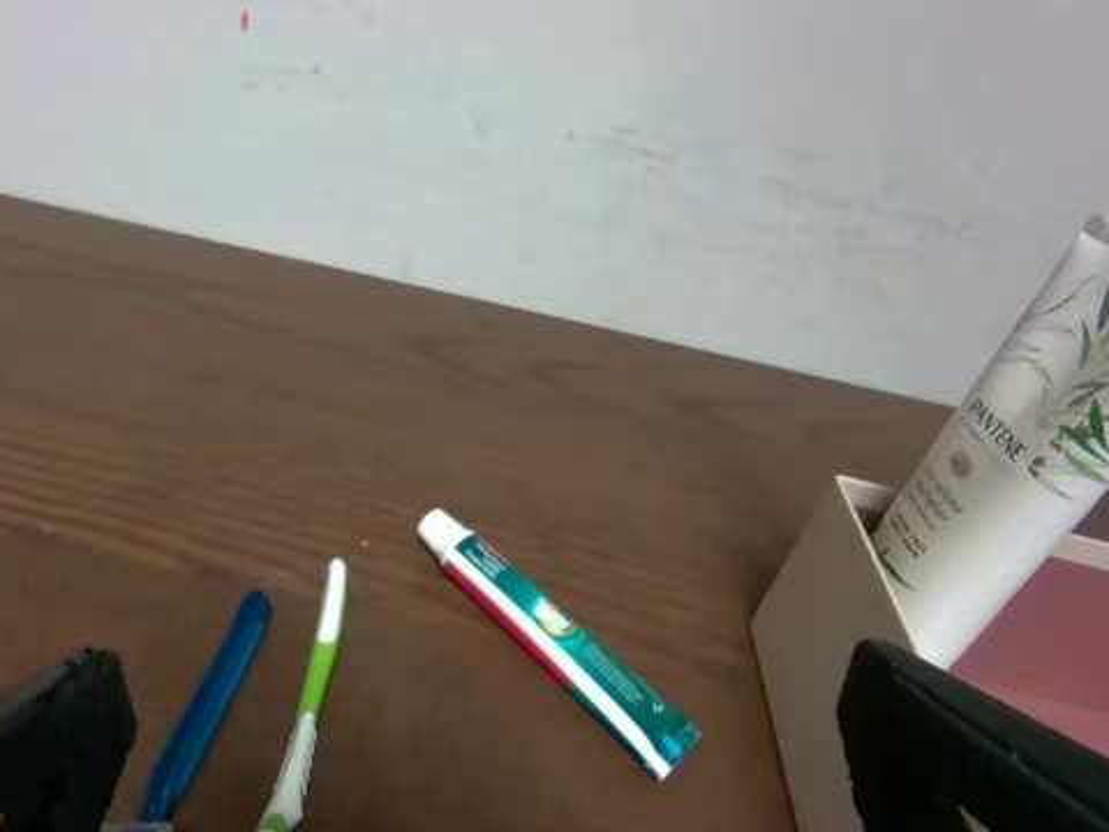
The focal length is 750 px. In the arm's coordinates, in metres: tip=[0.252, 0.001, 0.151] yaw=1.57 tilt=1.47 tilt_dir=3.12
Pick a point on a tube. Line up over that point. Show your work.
Tube: at (1091, 377)
Spot straight below the gripper: below the image
Gap right in the image: about 0.193 m
Gap up in the image: about 0.138 m
Image right, in the arm's axes = (cos(yaw), sin(yaw)) = (cos(1.57), sin(1.57)) = (0.001, 1.000)
Image up, in the arm's axes = (-sin(yaw), cos(yaw)) = (-1.000, 0.001)
Move = gap right * image right + gap up * image up = 0.193 * (0.001, 1.000) + 0.138 * (-1.000, 0.001) = (-0.138, 0.193) m
Target = tip + move = (0.252, 0.001) + (-0.138, 0.193) = (0.114, 0.194) m
Distance to move = sqrt((-0.138)^2 + 0.193^2) = 0.237 m
Lined up already (within 0.02 m)? 0.237 >= 0.02, so no
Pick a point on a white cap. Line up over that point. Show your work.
White cap: at (440, 530)
Spot straight below the gripper: below the image
Gap right in the image: about 0.020 m
Gap up in the image: about 0.201 m
Image right, in the arm's axes = (cos(yaw), sin(yaw)) = (cos(1.57), sin(1.57)) = (0.001, 1.000)
Image up, in the arm's axes = (-sin(yaw), cos(yaw)) = (-1.000, 0.001)
Move = gap right * image right + gap up * image up = 0.020 * (0.001, 1.000) + 0.201 * (-1.000, 0.001) = (-0.201, 0.020) m
Target = tip + move = (0.252, 0.001) + (-0.201, 0.020) = (0.051, 0.021) m
Distance to move = sqrt((-0.201)^2 + 0.020^2) = 0.202 m
Lined up already (within 0.02 m)? 0.202 >= 0.02, so no
